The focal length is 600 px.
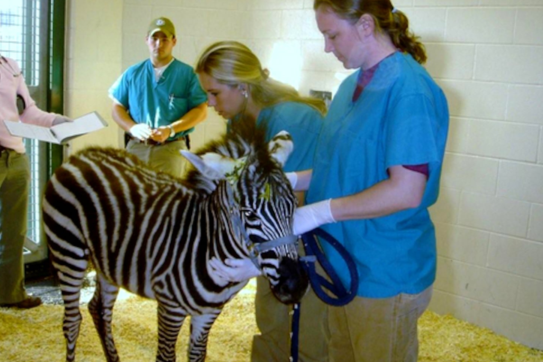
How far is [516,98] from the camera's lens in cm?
362

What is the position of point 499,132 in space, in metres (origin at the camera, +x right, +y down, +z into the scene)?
(1.41, -0.30, 3.71)

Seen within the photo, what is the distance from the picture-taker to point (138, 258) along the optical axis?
251 centimetres

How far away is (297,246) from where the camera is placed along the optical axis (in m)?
2.04

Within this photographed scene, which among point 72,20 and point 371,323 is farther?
point 72,20

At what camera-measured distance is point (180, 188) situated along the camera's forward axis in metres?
2.55

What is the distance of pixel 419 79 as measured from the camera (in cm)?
176

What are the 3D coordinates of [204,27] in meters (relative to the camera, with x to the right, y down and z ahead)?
(-0.55, -1.27, 4.96)

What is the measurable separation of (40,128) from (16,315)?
1708 millimetres

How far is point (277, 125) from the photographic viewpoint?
8.08 feet

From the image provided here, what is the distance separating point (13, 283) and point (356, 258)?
2.96 m

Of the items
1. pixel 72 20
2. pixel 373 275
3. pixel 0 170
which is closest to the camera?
pixel 373 275

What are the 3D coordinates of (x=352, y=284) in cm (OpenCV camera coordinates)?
(25, 32, 185)

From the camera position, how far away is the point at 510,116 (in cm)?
366

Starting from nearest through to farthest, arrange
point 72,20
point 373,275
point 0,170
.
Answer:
point 373,275 → point 0,170 → point 72,20

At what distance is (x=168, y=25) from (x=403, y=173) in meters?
3.24

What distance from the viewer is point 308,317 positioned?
2571mm

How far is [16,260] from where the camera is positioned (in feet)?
13.1

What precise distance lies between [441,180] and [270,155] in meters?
2.19

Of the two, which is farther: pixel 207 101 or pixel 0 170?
pixel 0 170

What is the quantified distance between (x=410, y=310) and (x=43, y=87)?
3.62m

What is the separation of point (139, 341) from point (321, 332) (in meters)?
1.46
